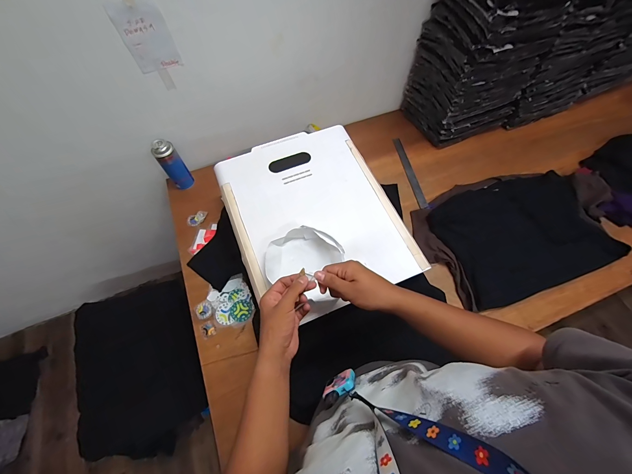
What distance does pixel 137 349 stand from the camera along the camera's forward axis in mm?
939

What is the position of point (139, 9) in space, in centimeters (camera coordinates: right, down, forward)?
(-39.2, -50.6, 61.6)

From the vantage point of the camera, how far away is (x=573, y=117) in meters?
1.067

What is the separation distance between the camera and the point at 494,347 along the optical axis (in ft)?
1.281

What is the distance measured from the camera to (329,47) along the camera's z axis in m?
0.878

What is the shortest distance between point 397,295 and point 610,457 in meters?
0.279

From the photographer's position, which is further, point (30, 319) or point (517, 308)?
point (30, 319)

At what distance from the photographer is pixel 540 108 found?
1.035 metres

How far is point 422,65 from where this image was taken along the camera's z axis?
918 millimetres

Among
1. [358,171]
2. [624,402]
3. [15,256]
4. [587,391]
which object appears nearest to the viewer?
[624,402]

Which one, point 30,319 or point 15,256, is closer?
point 15,256

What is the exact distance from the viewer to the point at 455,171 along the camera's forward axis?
3.156ft

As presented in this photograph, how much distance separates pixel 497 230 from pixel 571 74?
64.5cm

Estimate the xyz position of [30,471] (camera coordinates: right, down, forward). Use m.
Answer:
(-1.286, 1.057, 1.248)

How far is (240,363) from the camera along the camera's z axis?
696 millimetres

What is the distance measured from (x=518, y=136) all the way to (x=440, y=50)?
0.459 meters

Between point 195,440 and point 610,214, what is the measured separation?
184.0 cm

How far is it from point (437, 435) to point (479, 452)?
0.040 meters

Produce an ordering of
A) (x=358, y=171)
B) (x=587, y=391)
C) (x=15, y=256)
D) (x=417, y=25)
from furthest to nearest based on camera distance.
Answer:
(x=15, y=256) → (x=417, y=25) → (x=358, y=171) → (x=587, y=391)

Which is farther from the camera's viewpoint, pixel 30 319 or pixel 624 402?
pixel 30 319

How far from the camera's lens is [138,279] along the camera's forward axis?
1634 millimetres

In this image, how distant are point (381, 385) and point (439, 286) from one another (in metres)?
0.509

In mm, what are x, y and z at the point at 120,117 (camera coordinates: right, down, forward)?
(-853, -519, 1206)
